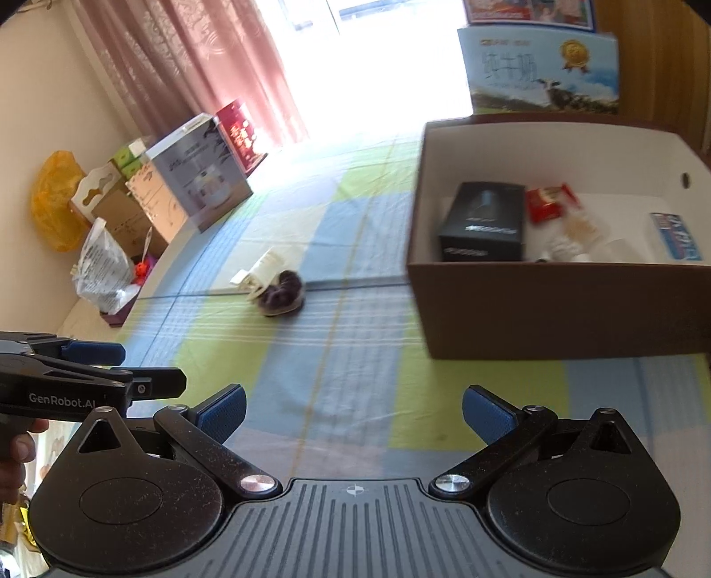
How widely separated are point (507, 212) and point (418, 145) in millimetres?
330

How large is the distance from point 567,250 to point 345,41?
5.270 feet

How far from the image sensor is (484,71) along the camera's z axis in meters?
0.431

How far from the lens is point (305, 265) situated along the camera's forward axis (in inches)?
16.71

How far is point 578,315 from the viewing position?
0.631 feet

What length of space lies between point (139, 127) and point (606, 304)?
7.300 feet

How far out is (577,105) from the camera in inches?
14.59

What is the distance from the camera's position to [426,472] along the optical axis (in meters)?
0.227

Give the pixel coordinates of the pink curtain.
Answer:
[196,67]

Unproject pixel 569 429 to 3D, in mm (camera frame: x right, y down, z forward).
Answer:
(59, 34, 74)

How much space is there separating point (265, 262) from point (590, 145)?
0.430 m

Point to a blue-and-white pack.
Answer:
(676,236)

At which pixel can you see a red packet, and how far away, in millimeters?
[549,202], 325 millimeters

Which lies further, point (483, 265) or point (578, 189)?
point (578, 189)

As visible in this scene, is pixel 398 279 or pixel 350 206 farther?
pixel 350 206

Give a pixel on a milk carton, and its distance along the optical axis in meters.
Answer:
(542, 71), 0.366 meters

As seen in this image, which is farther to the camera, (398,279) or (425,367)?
(398,279)

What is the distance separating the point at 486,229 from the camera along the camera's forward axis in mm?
276

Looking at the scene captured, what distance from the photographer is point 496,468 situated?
0.061m

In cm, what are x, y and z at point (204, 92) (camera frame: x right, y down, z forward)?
(-74.8, -107.5, 127.9)

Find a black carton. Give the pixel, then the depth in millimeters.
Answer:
(482,222), 285 millimeters

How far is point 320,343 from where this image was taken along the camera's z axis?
0.341 meters
